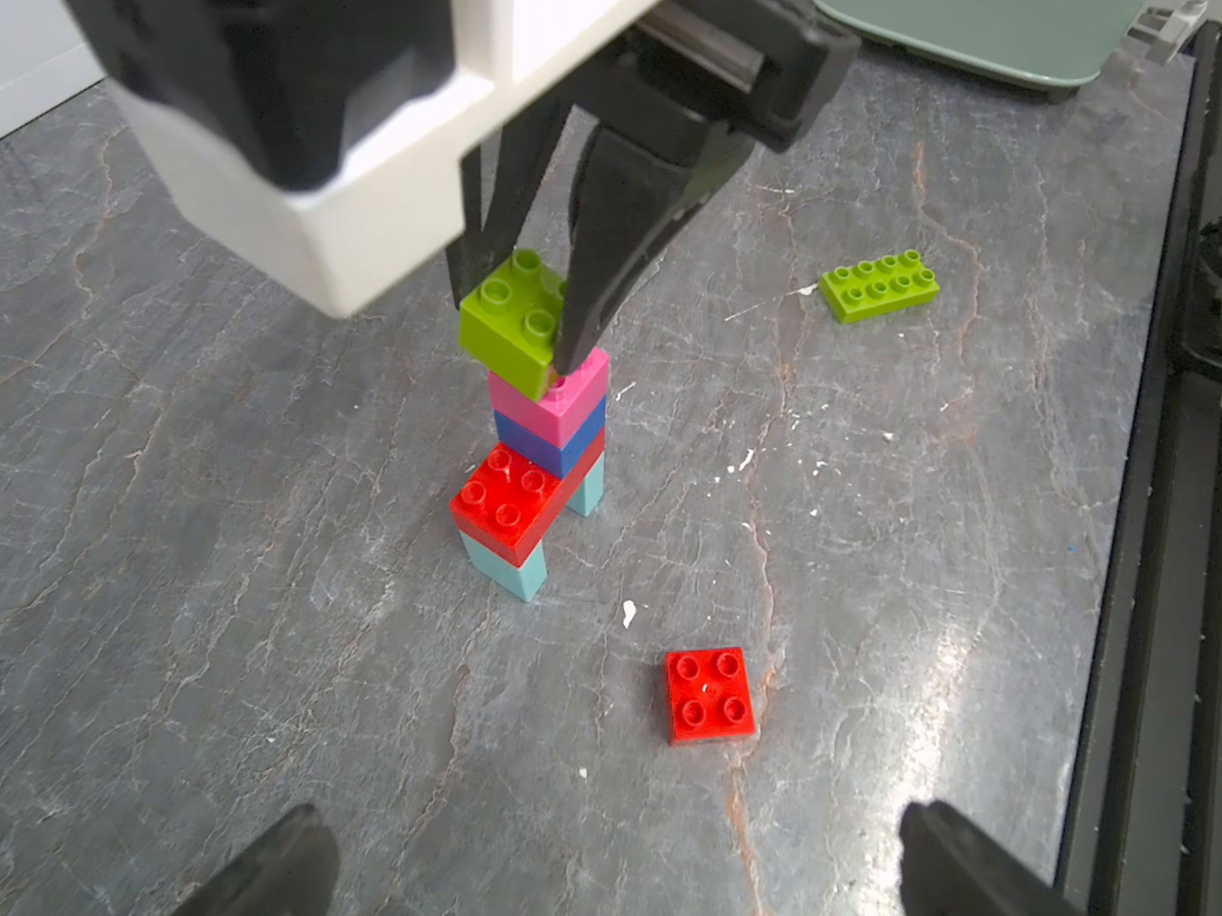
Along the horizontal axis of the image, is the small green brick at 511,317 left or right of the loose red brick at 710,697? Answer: Left.
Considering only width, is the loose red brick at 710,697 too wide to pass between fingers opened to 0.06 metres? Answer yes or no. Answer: No.
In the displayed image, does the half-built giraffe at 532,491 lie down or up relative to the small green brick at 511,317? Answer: Down.
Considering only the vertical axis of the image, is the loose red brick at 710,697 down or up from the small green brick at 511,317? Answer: Down.
